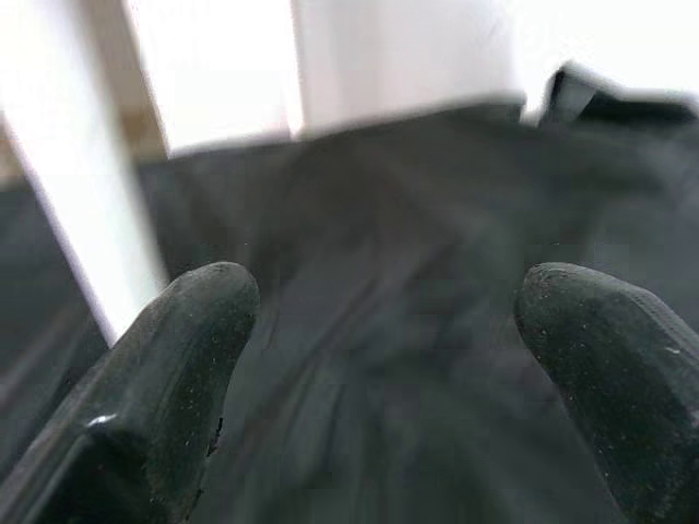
Q: From the camera, how far is point (553, 357)? Roughly is fine. Answer in a sentence.
A: I'd estimate 3 in.
Q: Point (188, 507) or point (47, 25): which one is farther away from the camera? Answer in a sentence.
A: It's point (47, 25).
Q: I need to know: is point (595, 336) over 1 in from the camera? Return a boolean.
A: True
